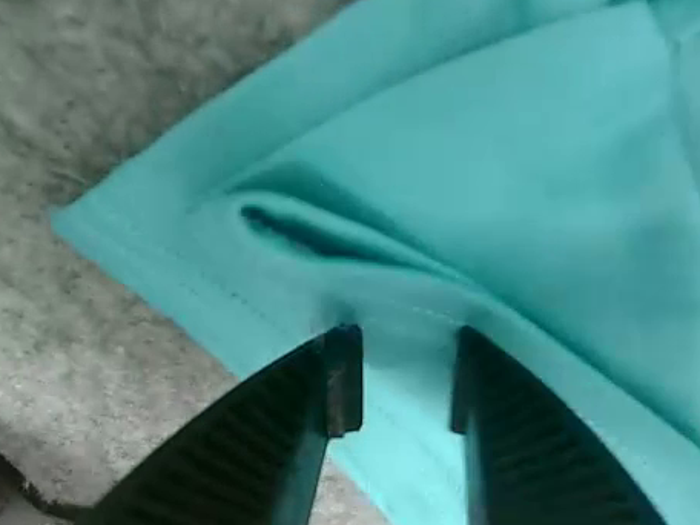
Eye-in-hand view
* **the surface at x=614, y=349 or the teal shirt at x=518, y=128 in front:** teal shirt at x=518, y=128
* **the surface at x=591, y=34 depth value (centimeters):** 8.5
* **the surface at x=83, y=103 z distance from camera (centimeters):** 11.1
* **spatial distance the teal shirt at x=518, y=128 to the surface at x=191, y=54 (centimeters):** 4.8
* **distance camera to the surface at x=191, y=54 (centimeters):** 10.0
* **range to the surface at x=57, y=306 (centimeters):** 14.9
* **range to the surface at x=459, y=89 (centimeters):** 9.5
